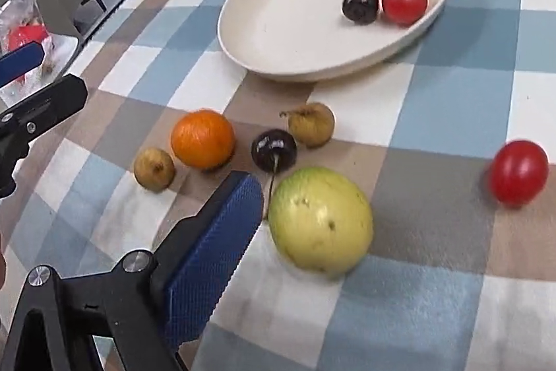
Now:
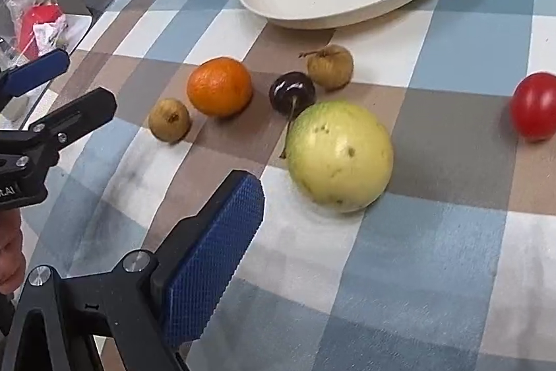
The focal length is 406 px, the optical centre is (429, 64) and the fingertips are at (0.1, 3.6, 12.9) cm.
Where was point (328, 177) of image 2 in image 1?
[309, 249]
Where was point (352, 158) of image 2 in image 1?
[332, 231]
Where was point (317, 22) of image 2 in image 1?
[298, 76]
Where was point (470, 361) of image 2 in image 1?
out of view
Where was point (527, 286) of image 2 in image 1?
[501, 345]
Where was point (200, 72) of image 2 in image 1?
[183, 125]
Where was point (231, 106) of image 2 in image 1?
[214, 160]
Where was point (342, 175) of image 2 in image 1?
[323, 247]
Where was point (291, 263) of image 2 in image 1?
[276, 318]
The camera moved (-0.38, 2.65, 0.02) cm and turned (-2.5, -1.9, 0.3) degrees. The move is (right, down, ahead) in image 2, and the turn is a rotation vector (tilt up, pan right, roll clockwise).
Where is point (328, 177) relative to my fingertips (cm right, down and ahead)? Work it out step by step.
Same point in image 1: (309, 249)
Lens distortion: too large to triangulate
Depth by eye ~ 17.0 cm
Right of the camera ~ -4.4 cm
Down from the camera ~ 5.0 cm
From the fingertips = (right, down, depth) - fingertips = (-4.4, 5.0, 17.0) - (0.1, 3.6, 12.9) = (-4.5, 1.4, 4.1) cm
Would closing now pinch that exact spot? no
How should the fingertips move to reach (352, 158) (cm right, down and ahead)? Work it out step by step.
Same point in image 1: (332, 231)
Lens distortion: too large to triangulate
Depth by eye ~ 17.3 cm
Right of the camera ~ -3.4 cm
Down from the camera ~ 4.1 cm
From the fingertips = (right, down, depth) - fingertips = (-3.4, 4.1, 17.3) - (0.1, 3.6, 12.9) = (-3.5, 0.5, 4.4) cm
Would closing now pinch that exact spot? no
